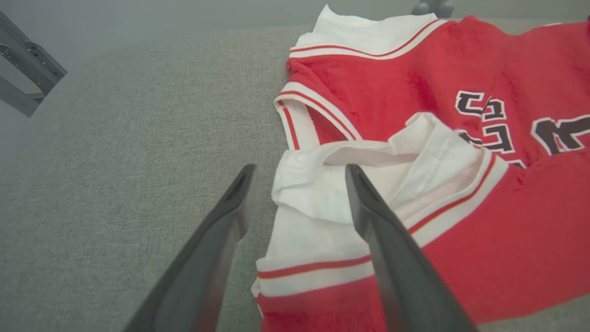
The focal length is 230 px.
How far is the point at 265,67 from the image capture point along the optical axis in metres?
0.22

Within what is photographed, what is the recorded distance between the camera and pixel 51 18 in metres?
0.48

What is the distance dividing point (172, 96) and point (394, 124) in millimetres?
199

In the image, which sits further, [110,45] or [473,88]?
[110,45]

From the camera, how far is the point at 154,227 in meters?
0.15

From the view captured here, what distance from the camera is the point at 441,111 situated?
0.538 ft

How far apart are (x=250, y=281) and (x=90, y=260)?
10.9 cm

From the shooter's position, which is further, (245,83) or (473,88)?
(245,83)

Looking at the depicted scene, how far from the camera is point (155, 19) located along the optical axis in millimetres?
515

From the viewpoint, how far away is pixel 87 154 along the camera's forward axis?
184 mm

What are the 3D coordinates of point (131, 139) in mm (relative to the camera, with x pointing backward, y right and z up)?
(-188, -138, 16)

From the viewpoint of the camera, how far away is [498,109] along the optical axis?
0.18 metres

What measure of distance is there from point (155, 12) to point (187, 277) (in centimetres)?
64.7

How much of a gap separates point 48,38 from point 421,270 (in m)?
0.86

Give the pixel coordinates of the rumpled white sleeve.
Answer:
(329, 192)

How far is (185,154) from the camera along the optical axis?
6.88 inches

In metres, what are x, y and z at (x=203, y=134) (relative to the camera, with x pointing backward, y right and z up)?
(-0.183, -0.074, 0.020)
